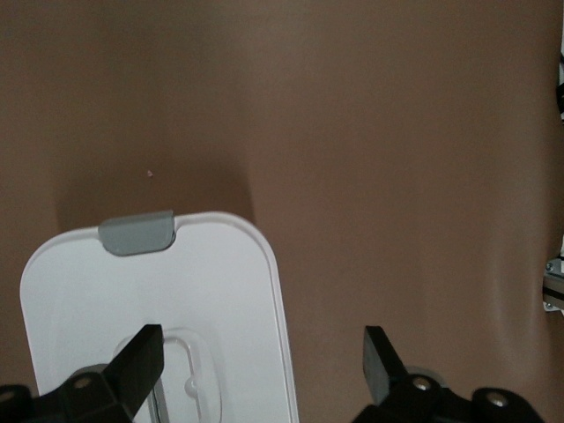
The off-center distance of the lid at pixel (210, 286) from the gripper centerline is 5.9 centimeters left.
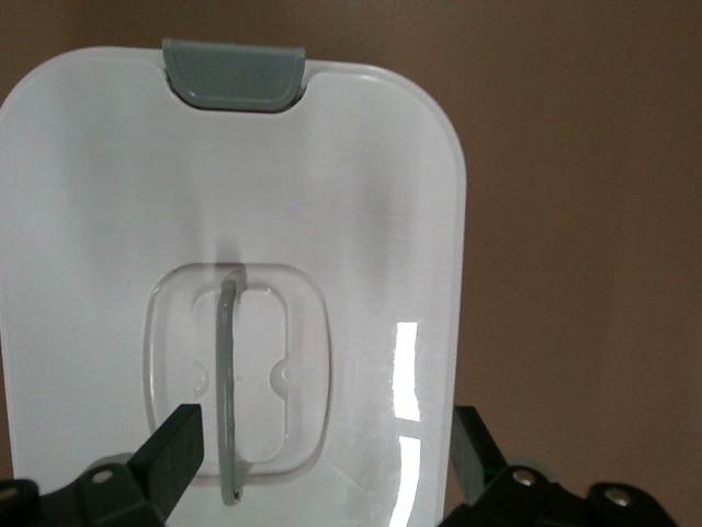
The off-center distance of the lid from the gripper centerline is 4.1 centimeters left.
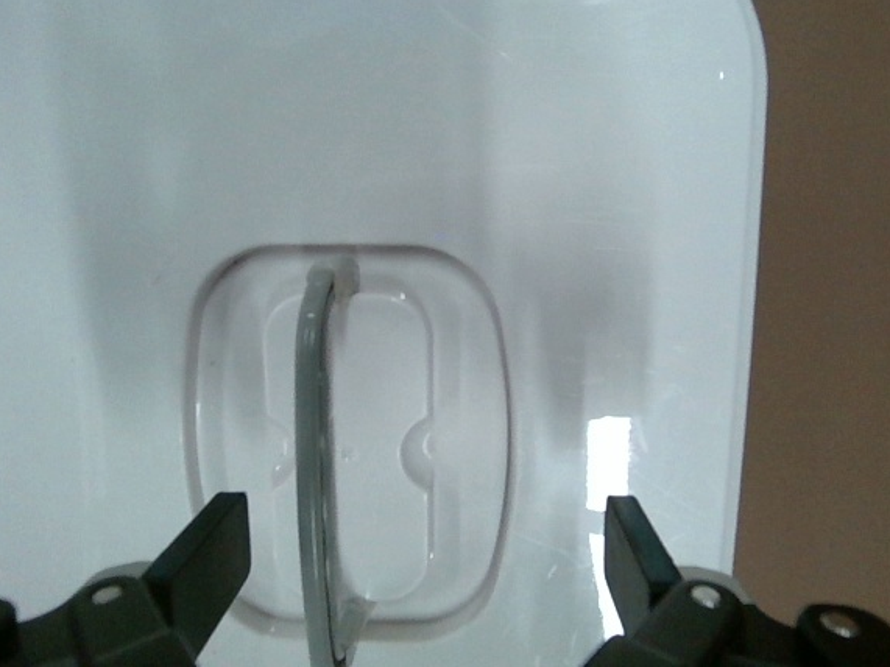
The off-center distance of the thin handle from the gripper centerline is 3.0 centimeters left.
